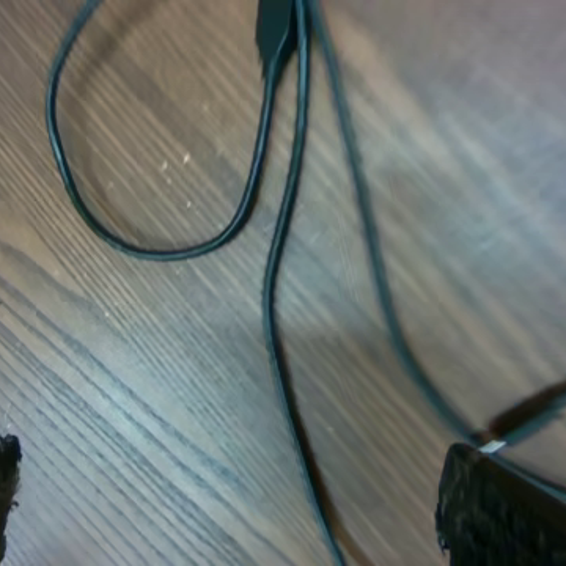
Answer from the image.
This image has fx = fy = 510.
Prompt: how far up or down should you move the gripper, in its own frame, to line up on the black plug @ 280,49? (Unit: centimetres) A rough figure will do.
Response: up 7

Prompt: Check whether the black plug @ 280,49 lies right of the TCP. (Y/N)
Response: Y.

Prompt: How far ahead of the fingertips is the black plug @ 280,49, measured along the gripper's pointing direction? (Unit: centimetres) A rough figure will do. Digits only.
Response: 15

